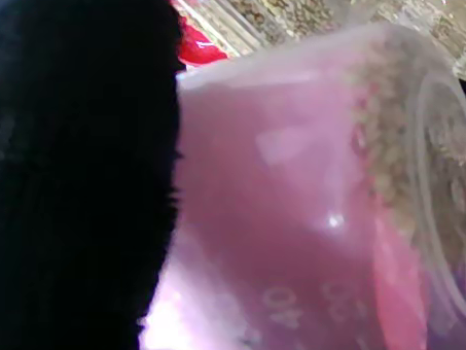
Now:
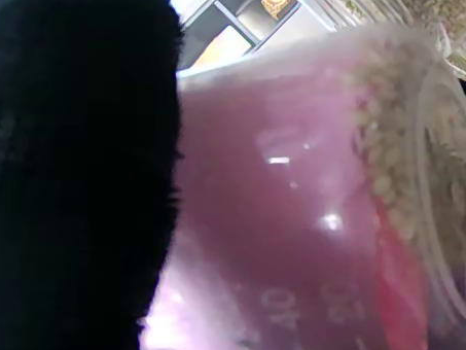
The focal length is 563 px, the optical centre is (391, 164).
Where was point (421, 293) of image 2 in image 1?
moved
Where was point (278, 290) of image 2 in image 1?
moved
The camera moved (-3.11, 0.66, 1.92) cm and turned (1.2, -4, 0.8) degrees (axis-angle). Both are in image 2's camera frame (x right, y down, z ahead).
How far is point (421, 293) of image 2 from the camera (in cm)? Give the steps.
Same point in image 1: it moved, so can't triangulate
Estimated depth ≈ 8.9 cm
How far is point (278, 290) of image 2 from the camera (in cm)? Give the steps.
Same point in image 1: it moved, so can't triangulate
Estimated depth ≈ 9.2 cm
